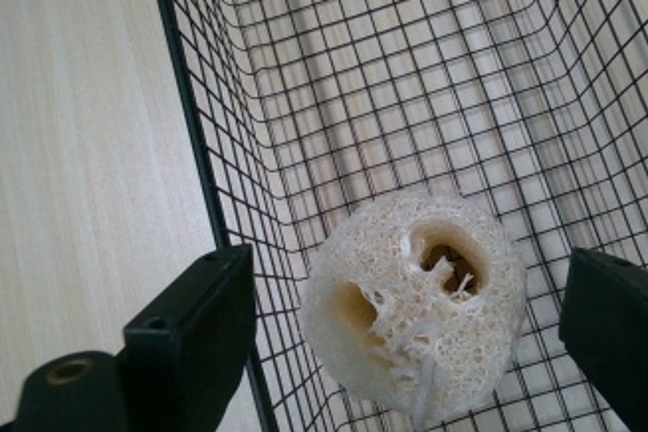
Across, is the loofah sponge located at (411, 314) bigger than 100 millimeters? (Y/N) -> N.
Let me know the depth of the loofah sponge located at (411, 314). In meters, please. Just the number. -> 0.113
